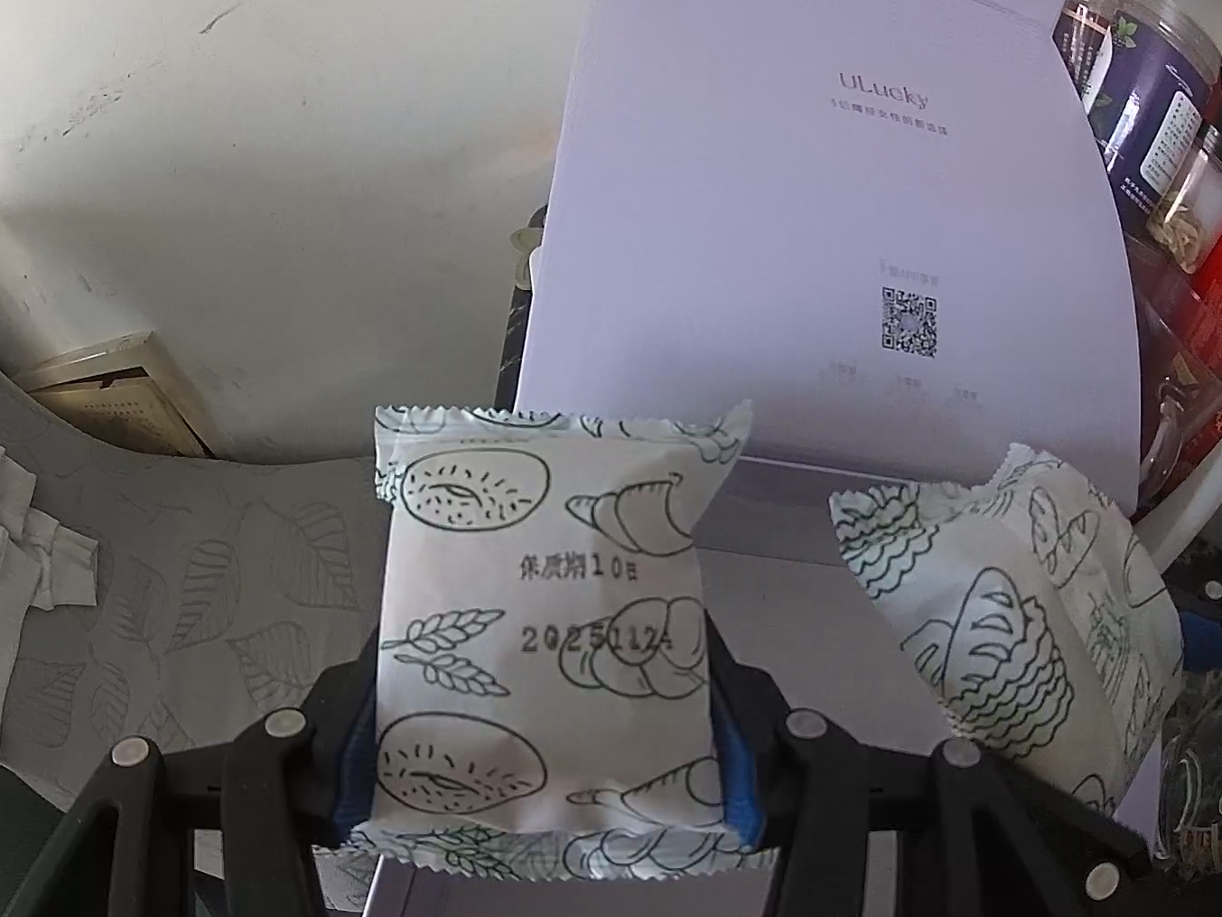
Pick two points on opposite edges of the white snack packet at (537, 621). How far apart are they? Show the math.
True span ~ 5.4 cm
Edges: (380, 617), (705, 626)
Span in pixels = sqrt((705 - 380)**2 + (626 - 617)**2) = 325 px
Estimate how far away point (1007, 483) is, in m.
0.085
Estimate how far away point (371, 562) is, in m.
0.535
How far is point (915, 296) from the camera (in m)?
0.133
